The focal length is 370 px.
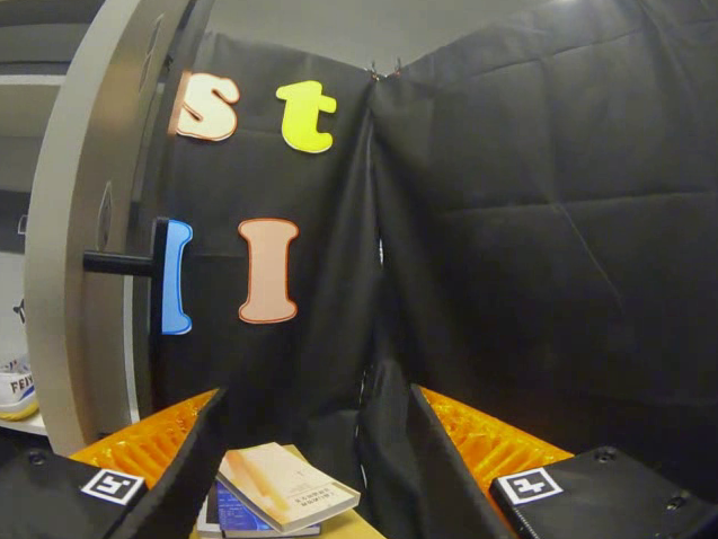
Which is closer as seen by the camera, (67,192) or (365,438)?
(67,192)

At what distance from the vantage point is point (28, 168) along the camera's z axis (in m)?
0.40

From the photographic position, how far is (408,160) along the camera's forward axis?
3.120ft

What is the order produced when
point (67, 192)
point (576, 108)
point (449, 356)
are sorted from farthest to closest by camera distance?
point (449, 356), point (576, 108), point (67, 192)

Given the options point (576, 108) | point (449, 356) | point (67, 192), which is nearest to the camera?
point (67, 192)

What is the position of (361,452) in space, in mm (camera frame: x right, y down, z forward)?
(23, 658, 1008)

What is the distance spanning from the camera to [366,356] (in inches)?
42.67

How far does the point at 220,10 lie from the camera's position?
82.4 cm

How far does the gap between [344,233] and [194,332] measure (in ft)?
1.77

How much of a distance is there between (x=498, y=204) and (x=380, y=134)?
54.9cm

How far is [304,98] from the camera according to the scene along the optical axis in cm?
103.2

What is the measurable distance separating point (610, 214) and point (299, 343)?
0.88m

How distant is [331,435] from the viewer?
1035 mm

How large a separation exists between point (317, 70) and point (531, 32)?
2.430 feet

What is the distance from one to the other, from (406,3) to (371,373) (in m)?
1.54

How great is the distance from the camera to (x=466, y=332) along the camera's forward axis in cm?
79.7

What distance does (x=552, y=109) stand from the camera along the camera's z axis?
571 millimetres

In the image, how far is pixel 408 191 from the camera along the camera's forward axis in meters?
0.96

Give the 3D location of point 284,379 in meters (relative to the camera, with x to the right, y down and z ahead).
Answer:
(-0.214, 0.376, 1.018)

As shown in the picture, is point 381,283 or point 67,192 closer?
point 67,192

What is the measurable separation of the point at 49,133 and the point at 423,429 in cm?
17.9

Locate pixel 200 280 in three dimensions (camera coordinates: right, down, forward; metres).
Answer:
(-0.416, 0.037, 0.884)

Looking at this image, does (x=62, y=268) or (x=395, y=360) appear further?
(x=395, y=360)
